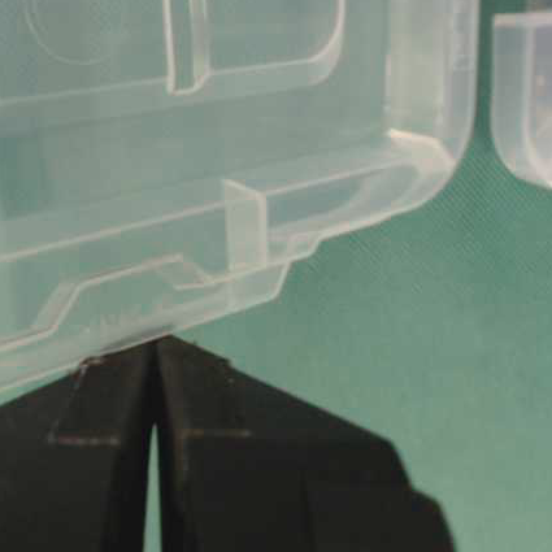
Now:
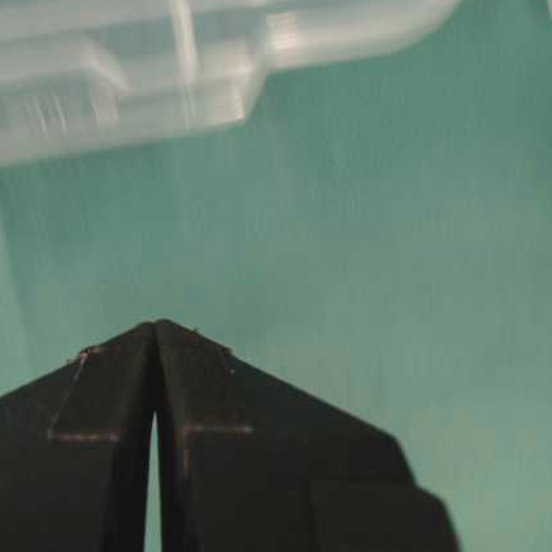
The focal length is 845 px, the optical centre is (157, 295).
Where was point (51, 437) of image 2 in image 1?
on the gripper
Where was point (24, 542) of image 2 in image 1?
on the gripper
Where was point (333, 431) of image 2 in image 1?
on the gripper
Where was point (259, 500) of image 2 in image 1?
on the gripper
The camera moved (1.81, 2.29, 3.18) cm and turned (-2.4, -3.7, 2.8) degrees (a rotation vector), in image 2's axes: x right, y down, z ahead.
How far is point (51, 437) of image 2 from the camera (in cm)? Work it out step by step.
Match in image 1: it moves with the camera, so can't triangulate
Depth ~ 9.0 cm
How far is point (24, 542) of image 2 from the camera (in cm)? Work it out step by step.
Match in image 1: it moves with the camera, so can't triangulate
Depth ~ 7.3 cm
